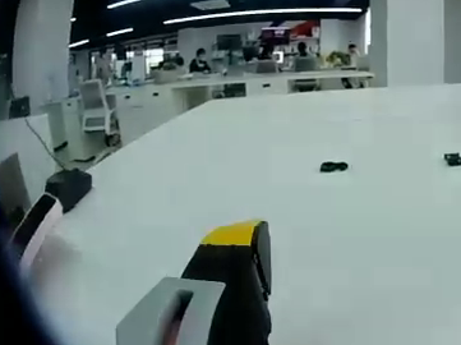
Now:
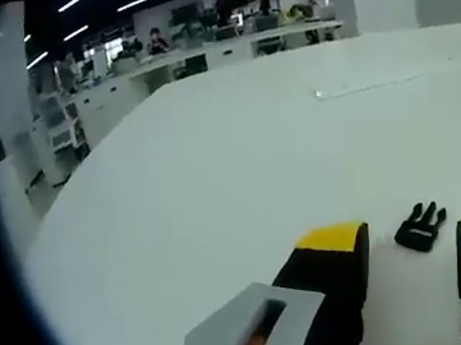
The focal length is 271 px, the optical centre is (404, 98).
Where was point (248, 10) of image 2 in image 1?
[289, 49]
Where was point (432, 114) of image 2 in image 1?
[380, 132]
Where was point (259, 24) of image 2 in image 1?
[299, 65]
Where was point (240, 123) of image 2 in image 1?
[274, 125]
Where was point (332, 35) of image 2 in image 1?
[363, 84]
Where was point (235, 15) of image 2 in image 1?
[276, 52]
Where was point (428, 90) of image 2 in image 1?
[390, 122]
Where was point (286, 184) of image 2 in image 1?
[292, 146]
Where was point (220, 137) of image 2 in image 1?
[261, 129]
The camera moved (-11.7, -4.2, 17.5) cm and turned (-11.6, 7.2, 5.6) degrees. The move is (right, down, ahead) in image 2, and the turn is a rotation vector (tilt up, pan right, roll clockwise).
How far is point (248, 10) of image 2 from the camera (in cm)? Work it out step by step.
Same point in image 1: (289, 49)
Lens distortion: too large to triangulate
Depth ≈ 405.2 cm
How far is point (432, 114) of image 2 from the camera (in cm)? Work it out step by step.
Same point in image 1: (380, 132)
Lens distortion: small
Without the rotation = (380, 132) rotated by (11.6, -7.2, -5.6) degrees = (346, 81)
Shift in x = 346 − 432 = -86 px
Pixels from centre = 346 − 404 = -58 px
Depth = (focal length × move right − pixels from centre × move ahead) / shift = (271 × (-11.7) − (-58) × 17.5) / (-86) = (-3170.7 − (-1015)) / (-86) = -2155.7 / (-86) = 25.1 cm
